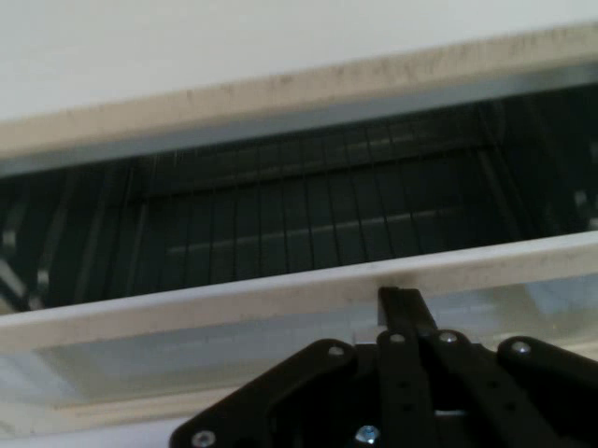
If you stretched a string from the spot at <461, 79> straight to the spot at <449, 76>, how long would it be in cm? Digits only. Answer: 0.5
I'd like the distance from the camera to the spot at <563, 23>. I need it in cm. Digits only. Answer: 21.7
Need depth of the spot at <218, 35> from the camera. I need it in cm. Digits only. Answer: 25.1
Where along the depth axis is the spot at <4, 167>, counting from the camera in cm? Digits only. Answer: 25.3
